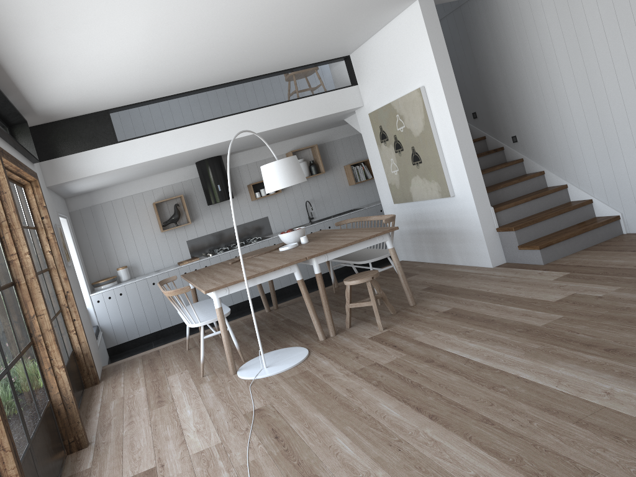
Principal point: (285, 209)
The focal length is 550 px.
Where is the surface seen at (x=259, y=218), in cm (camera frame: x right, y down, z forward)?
(-42, 16, 875)

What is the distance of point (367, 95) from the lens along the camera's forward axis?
710cm

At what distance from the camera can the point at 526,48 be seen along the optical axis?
5991mm

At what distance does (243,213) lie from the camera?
868 cm

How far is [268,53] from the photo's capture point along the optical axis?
234 inches

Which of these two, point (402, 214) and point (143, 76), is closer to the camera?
point (143, 76)

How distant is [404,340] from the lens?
13.9ft

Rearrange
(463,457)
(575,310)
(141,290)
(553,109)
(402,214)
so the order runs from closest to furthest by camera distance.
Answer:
(463,457) → (575,310) → (553,109) → (402,214) → (141,290)

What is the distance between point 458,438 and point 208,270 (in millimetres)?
3914

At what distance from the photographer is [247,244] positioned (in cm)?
816

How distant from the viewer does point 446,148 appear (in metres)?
5.82

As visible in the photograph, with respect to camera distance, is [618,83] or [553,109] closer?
[618,83]

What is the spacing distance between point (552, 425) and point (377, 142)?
4.96 metres

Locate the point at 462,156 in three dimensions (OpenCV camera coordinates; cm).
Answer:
(180, -54, 561)

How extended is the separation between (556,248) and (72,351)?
4837 millimetres

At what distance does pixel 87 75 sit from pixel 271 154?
14.0ft

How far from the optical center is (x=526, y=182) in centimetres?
617

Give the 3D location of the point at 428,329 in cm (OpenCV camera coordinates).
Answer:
(112, 94, 431)

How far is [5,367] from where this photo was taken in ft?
9.89

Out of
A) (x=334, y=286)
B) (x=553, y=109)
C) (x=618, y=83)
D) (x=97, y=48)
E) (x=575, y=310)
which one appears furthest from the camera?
(x=334, y=286)

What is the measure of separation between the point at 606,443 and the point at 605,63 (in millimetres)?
4092

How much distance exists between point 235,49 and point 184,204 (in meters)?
3.31
